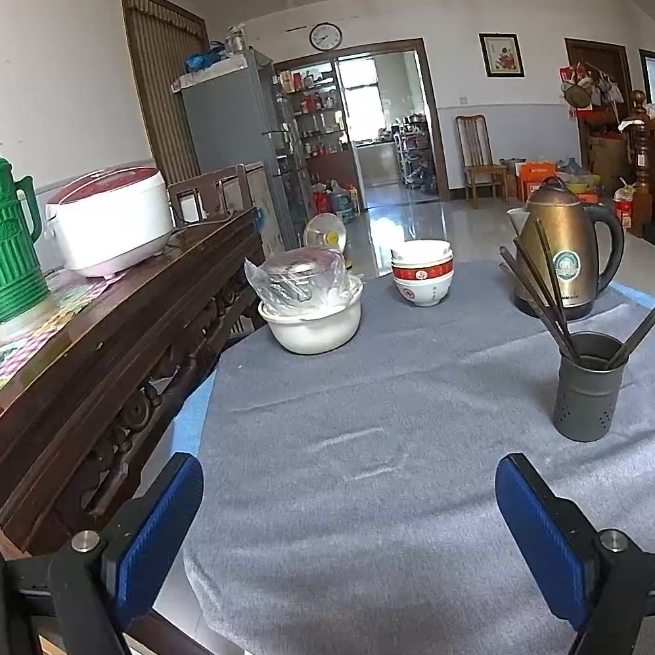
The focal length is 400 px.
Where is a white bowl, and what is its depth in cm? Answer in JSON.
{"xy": [311, 324], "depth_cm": 63.6}
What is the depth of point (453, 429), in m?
0.462
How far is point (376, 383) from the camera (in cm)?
57.2
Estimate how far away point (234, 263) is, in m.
0.918
